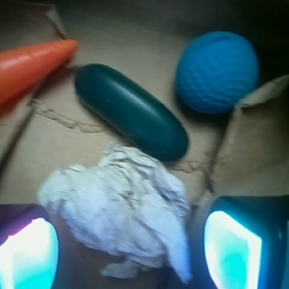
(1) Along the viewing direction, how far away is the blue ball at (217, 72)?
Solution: 3.3 inches
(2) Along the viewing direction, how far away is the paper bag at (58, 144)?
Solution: 4.3 inches
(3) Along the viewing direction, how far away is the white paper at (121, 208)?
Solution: 2.9 inches
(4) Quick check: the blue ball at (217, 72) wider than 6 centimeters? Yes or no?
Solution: no
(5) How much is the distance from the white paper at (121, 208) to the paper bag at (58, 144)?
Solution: 2.2 inches
